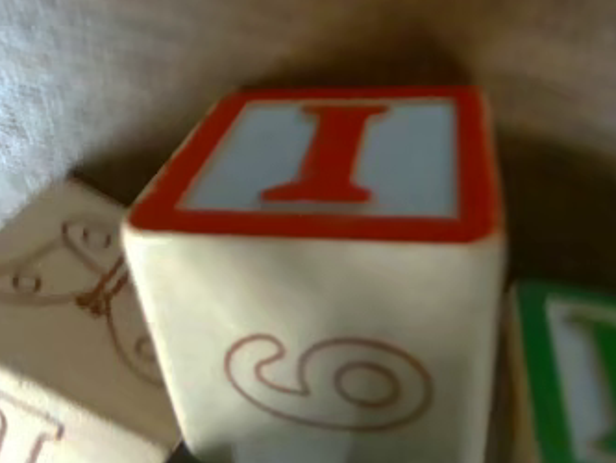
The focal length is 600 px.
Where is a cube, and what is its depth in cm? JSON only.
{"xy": [313, 230], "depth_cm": 4.5}
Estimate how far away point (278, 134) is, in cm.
6.0
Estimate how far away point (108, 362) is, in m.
0.069
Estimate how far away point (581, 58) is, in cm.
6.3
